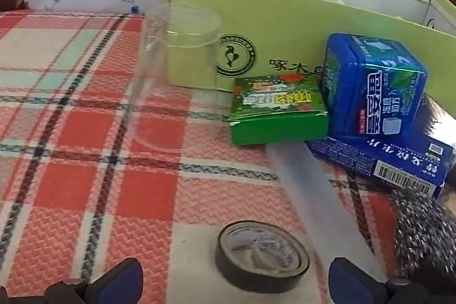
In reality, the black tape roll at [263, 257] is 46 millimetres wide.
